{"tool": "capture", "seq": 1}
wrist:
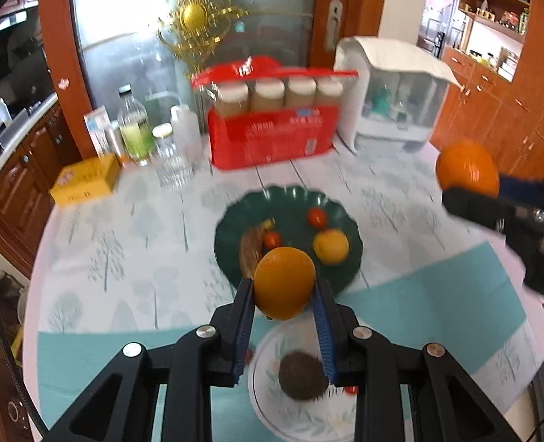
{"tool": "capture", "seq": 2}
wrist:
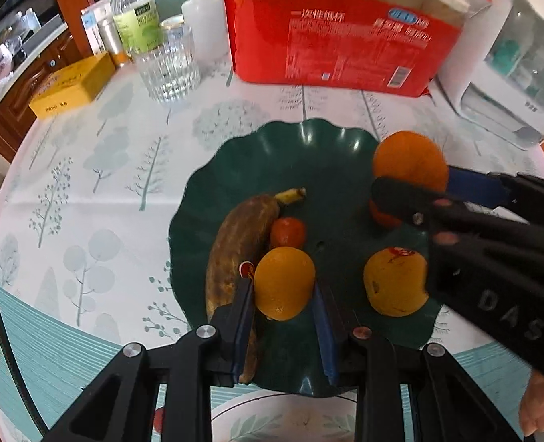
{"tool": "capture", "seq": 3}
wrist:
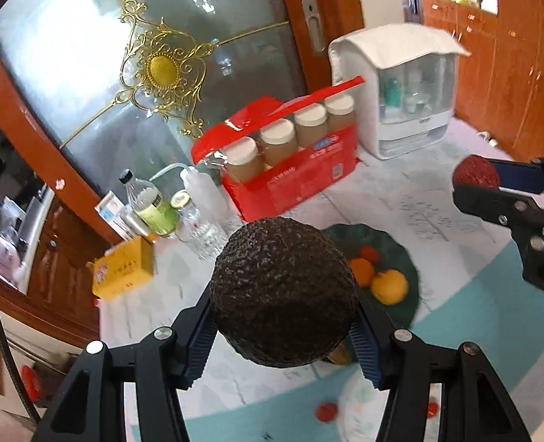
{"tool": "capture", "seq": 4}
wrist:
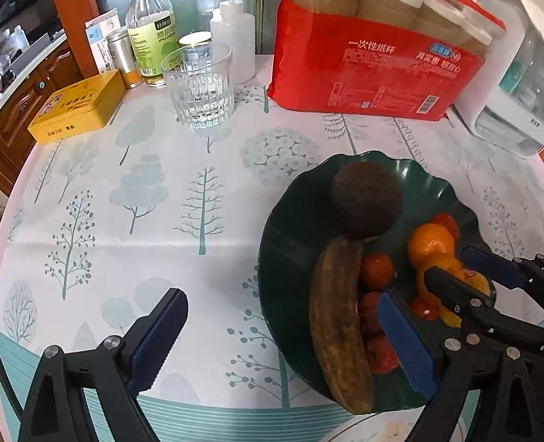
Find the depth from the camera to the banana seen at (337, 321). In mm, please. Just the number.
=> 147
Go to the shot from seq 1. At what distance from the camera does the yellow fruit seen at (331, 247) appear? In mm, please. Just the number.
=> 361
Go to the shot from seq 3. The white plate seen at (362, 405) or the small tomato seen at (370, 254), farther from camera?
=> small tomato
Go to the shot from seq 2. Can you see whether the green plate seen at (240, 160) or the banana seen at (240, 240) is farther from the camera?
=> green plate
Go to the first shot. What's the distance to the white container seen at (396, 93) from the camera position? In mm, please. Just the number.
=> 473
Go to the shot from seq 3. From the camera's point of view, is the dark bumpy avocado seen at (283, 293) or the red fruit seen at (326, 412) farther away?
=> red fruit
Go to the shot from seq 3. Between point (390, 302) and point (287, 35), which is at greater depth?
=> point (287, 35)
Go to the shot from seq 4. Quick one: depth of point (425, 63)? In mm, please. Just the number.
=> 203
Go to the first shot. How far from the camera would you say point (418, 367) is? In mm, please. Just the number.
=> 59
